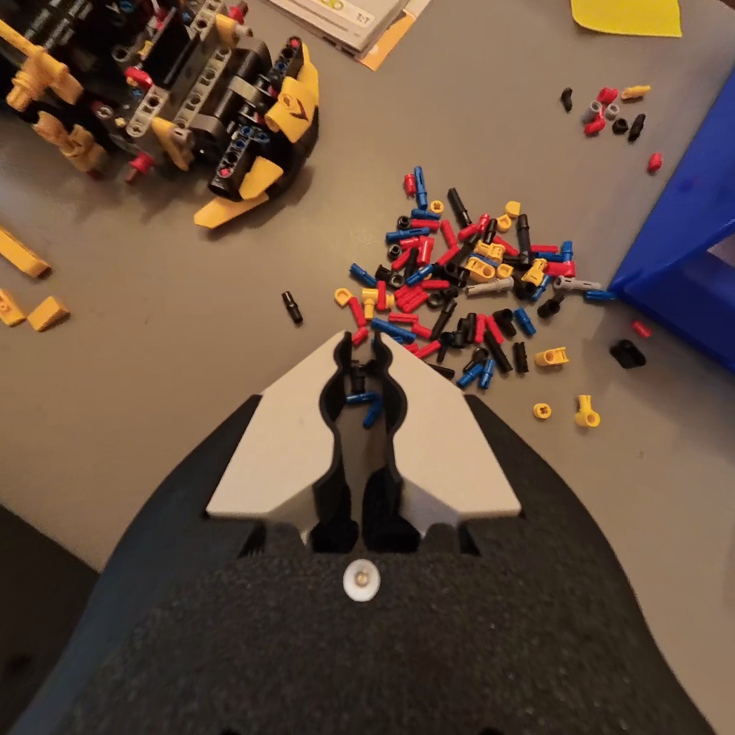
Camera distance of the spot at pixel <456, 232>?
6.8 in.
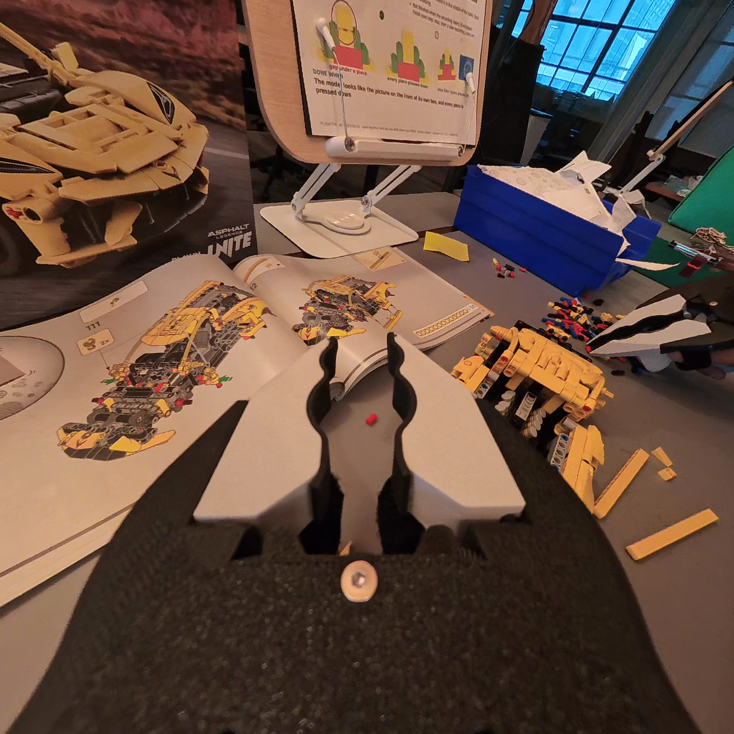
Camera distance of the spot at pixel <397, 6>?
12.4 in.
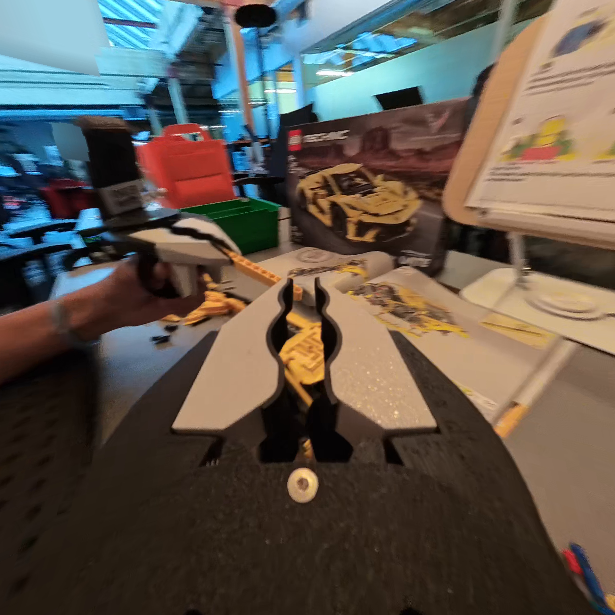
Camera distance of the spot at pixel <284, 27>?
192.4 in.
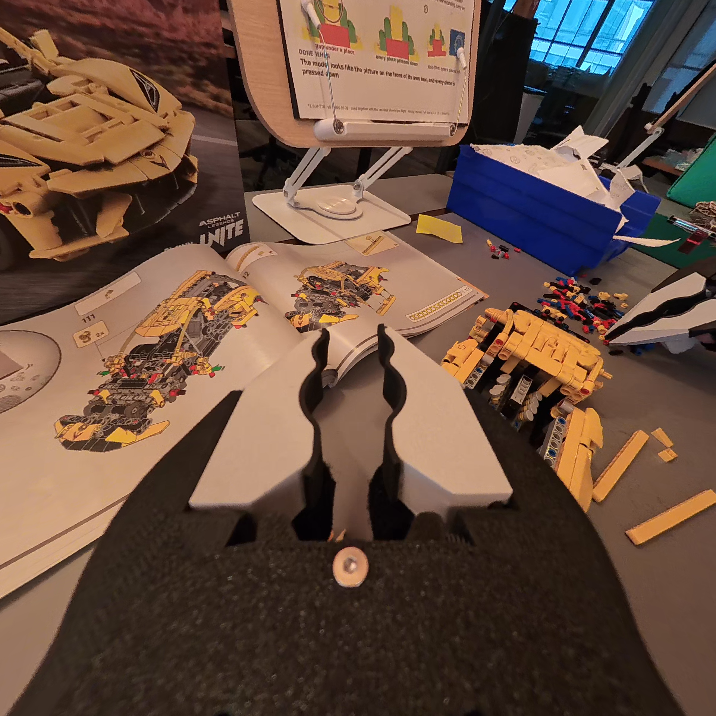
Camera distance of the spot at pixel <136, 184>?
9.9 in.
